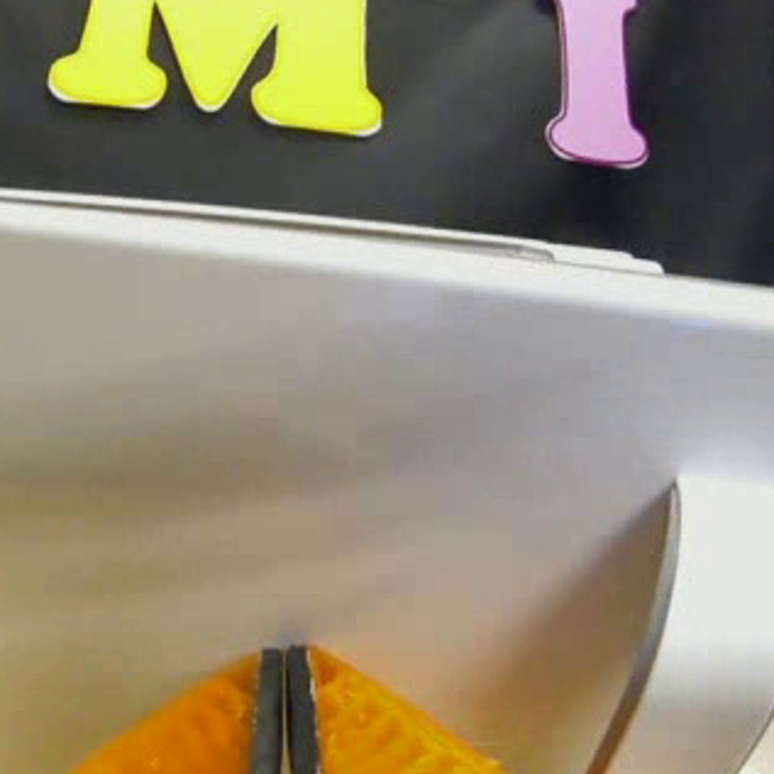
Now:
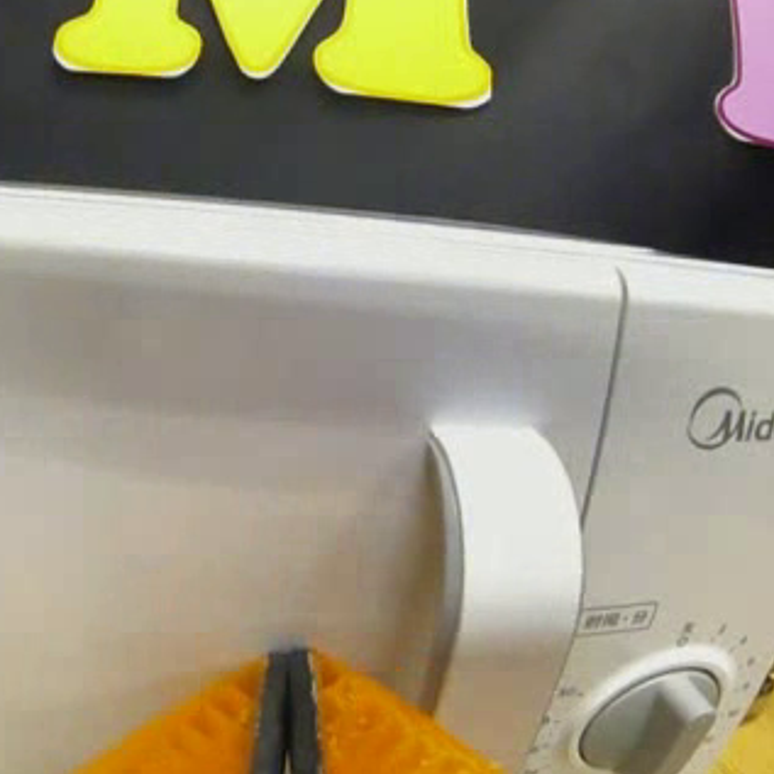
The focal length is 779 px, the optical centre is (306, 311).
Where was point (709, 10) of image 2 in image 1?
[545, 56]
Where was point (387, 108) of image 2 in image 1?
[304, 136]
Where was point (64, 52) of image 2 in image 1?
[58, 85]
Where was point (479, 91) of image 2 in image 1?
[373, 123]
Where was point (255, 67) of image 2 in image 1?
[207, 102]
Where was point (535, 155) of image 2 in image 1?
[412, 172]
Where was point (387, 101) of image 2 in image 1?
[304, 130]
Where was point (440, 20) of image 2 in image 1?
[346, 67]
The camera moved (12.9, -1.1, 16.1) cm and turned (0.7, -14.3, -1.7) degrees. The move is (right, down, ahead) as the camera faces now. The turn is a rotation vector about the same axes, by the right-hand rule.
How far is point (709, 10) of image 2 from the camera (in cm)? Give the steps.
Same point in image 1: (545, 56)
Lens distortion: too large to triangulate
Estimated depth ~ 57.7 cm
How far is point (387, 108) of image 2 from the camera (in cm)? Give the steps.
Same point in image 1: (304, 136)
Lens distortion: too large to triangulate
Estimated depth ~ 56.3 cm
